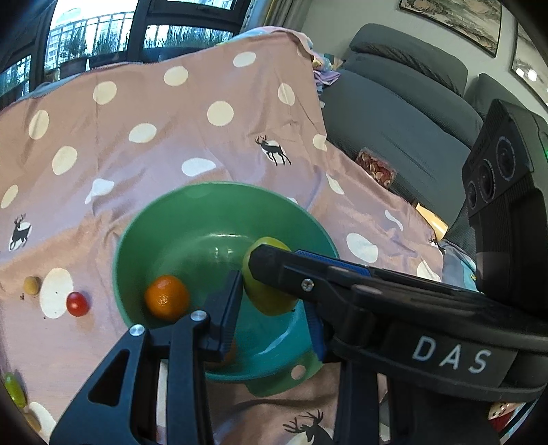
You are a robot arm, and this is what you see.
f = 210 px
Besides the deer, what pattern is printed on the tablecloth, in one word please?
Dots
Find the depth of the spot at pixel (251, 333). I need it in inches. Leave out the unit.
7.5
From this vantage point, how far off is the grey sofa at (404, 113)? I need it in inches. Leave out the unit.
21.7
Roughly how far is the yellow-green lemon at (271, 294) from the spot at pixel (174, 186) in the actual scene? I need it in inches. Leave out the unit.
11.4
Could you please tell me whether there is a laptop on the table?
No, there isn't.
So how far away from us is the orange mandarin at (167, 297) in this picture? I need it in inches. Leave out the unit.
6.3
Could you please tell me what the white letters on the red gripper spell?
The gripper is black rather than red, and its white letters spell DAS.
